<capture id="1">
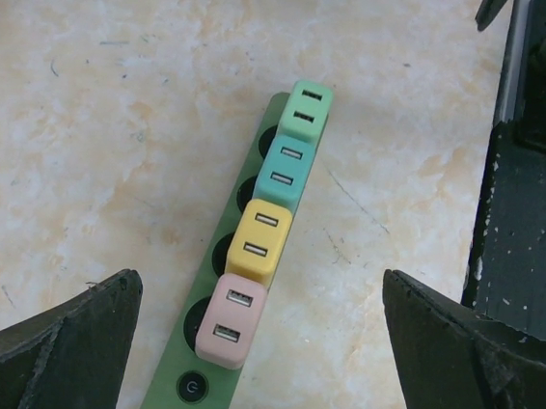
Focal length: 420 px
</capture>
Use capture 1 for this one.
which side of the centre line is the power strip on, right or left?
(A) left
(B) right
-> A
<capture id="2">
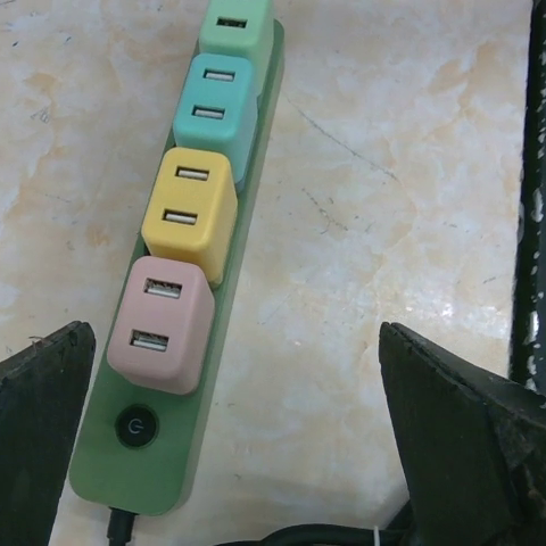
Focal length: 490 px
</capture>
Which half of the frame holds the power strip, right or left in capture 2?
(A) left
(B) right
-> A
